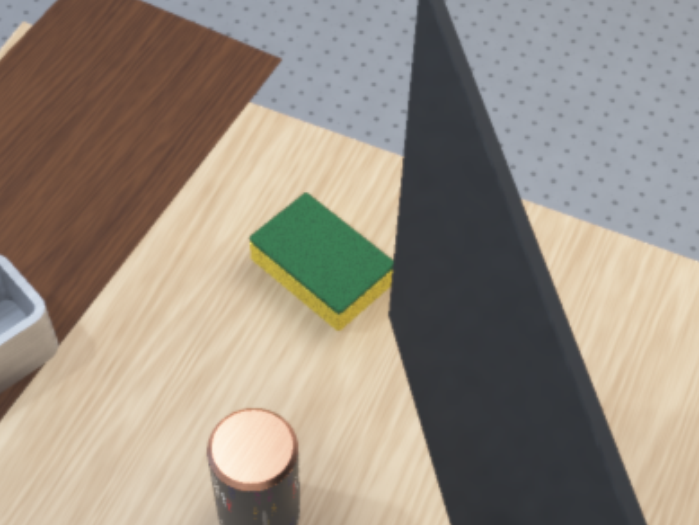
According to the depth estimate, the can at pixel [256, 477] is 84.3 centimeters from the camera.
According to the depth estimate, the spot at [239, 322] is 105.9 centimeters from the camera.
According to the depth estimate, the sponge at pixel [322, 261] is 105.7 centimeters from the camera.
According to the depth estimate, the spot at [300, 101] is 245.7 centimeters from the camera.
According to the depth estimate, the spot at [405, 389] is 102.5 centimeters from the camera.
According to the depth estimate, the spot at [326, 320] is 105.8 centimeters from the camera.
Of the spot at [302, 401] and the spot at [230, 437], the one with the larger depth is the spot at [302, 401].
